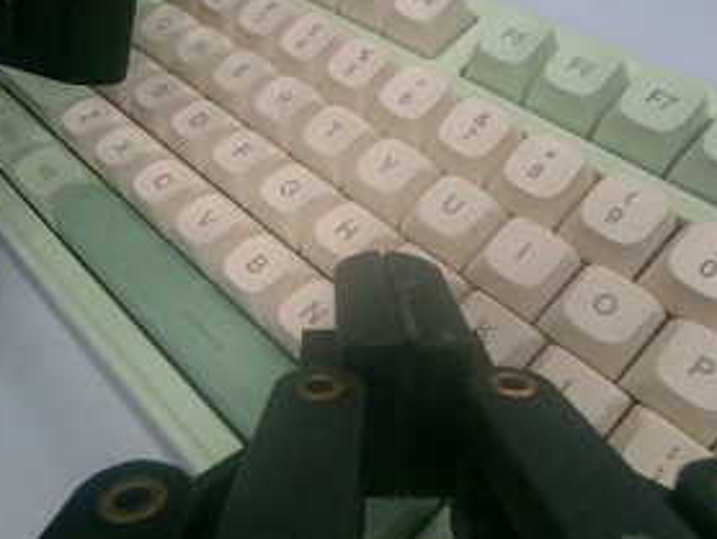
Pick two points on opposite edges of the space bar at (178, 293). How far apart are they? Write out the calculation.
Actual size ≈ 1.7 cm
Endpoints: (143, 329), (198, 274)
Size in the image = √((198 − 143)² + (329 − 274)²) = 78 px
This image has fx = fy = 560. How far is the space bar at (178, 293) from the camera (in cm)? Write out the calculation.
Depth = focal length × actual size / size in the image = 560 × 1.7 / 78 = 12.2 cm
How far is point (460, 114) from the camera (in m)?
0.130
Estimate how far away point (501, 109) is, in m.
0.137
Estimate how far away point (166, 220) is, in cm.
13.6
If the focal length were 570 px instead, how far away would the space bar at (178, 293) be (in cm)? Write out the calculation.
Depth = focal length × actual size / size in the image = 570 × 1.7 / 78 = 12.4 cm
